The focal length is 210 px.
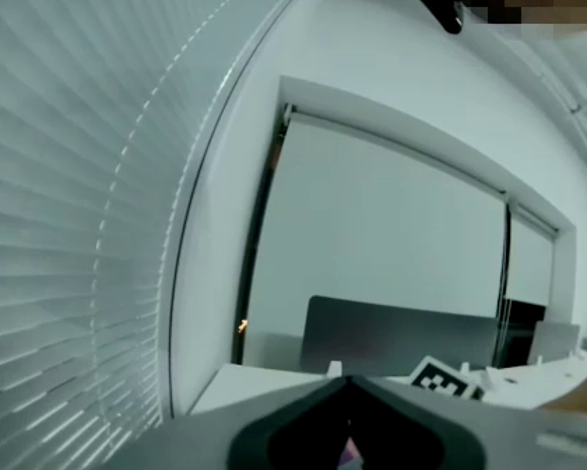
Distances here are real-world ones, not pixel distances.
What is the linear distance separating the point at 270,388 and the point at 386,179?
87.1 centimetres

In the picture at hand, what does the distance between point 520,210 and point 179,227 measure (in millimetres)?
1699

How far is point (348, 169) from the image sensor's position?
0.849 m

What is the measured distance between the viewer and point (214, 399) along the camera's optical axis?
0.365 m

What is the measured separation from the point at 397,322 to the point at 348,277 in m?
0.256

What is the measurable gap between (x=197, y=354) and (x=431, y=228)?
98.1 centimetres

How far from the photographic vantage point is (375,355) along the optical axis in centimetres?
55.9

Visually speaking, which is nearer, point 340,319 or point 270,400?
point 270,400

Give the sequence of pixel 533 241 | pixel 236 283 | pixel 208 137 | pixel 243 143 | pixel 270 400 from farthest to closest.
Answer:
pixel 533 241 > pixel 236 283 > pixel 243 143 > pixel 208 137 > pixel 270 400

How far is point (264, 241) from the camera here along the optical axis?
779 mm

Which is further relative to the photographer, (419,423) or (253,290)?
(253,290)

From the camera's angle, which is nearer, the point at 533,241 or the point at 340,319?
the point at 340,319

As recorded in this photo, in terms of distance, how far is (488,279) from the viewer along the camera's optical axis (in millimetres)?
800

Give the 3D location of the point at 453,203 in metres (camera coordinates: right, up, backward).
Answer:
(0.764, 0.185, -0.854)

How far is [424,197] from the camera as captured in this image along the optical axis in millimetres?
849

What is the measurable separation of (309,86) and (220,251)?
0.722 metres

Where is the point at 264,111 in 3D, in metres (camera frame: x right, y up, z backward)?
(-0.101, 0.397, -0.661)

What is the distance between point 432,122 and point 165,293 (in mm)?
1079

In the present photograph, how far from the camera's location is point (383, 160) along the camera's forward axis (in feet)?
2.849

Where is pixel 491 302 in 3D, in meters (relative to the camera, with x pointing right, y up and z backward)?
(1.050, -0.330, -0.781)

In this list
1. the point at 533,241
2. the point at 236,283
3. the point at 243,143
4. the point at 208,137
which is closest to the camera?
the point at 208,137

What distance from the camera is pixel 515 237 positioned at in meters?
0.855

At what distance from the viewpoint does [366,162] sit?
0.861m
